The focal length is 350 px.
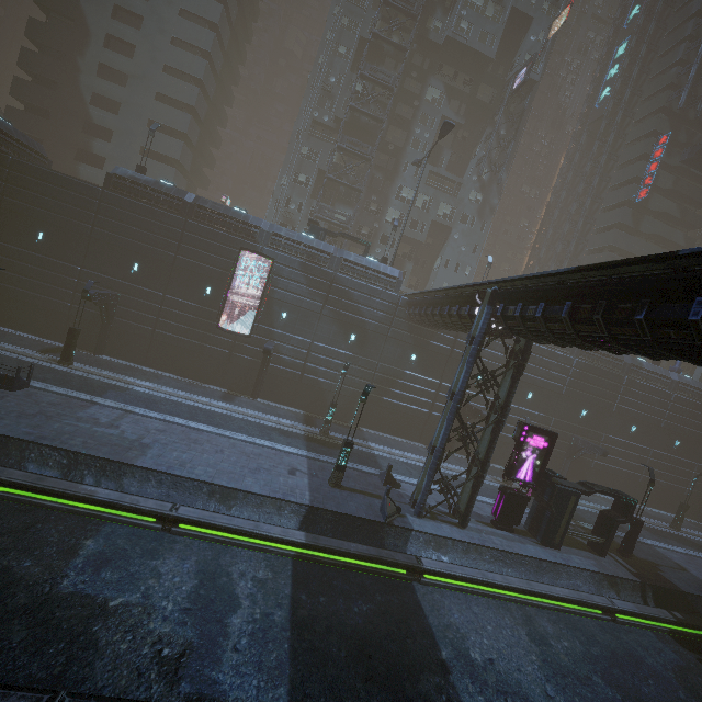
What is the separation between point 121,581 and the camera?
1022 centimetres

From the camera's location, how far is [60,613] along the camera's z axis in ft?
29.0

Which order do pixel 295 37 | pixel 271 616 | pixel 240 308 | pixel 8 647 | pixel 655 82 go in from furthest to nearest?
pixel 295 37, pixel 655 82, pixel 240 308, pixel 271 616, pixel 8 647

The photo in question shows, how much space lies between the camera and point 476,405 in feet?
105

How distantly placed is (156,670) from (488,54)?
5563 cm

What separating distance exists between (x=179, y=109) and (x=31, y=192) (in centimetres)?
2096

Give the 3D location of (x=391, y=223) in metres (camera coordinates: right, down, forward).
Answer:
(4.95, -15.81, 43.44)

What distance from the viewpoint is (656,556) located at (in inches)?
914

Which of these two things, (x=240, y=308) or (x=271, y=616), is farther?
(x=240, y=308)

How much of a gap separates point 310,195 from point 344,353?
916 inches

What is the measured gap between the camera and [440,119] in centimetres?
4275

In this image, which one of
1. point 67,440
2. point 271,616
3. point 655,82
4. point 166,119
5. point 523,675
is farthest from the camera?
point 655,82

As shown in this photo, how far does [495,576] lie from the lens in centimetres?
1545

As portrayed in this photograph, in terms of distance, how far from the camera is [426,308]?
83.4 feet

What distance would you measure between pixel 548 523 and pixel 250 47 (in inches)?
3360

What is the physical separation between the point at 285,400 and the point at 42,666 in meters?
22.3

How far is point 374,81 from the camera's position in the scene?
38.8m

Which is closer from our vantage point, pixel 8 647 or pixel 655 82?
pixel 8 647

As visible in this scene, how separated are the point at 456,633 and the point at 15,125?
5624 cm

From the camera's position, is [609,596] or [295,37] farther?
[295,37]

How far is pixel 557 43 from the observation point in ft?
225

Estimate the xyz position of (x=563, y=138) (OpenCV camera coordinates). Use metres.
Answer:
(43.01, -43.01, 71.12)

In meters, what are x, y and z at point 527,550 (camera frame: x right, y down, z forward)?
(9.08, 10.26, 18.09)
